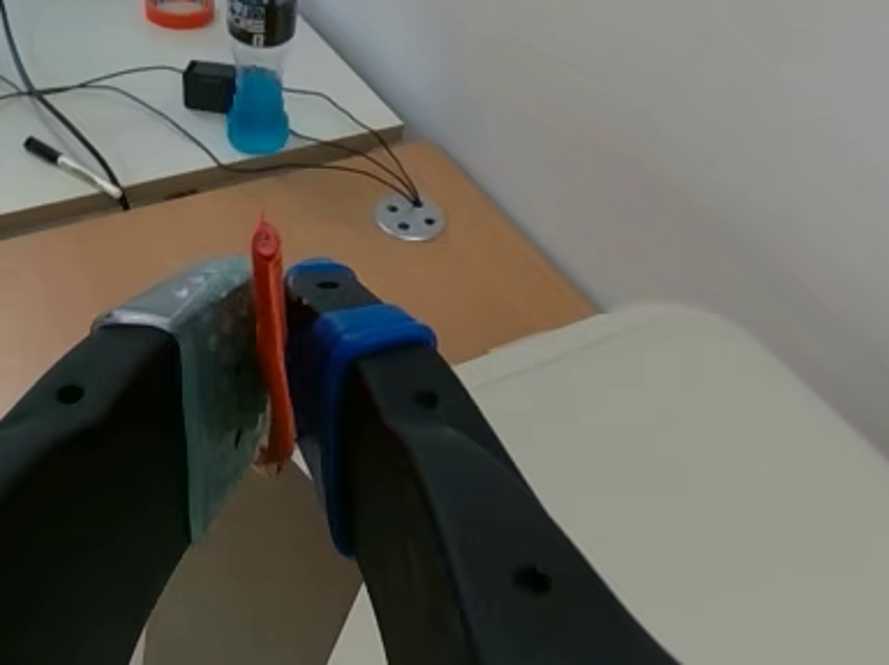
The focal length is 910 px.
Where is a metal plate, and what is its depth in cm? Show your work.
Pixel: (407, 220)
Edges: (374, 215), (443, 221)
Size in pixels = √((443 - 374)² + (221 - 215)²) = 69 px
Physical size ≈ 7.3 cm
Distance from the camera = focal length × physical size / size in pixels = 910 × 7.3 / 69 = 96.3 cm
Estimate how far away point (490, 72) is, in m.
0.94
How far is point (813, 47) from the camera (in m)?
0.62
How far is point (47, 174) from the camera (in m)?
0.92
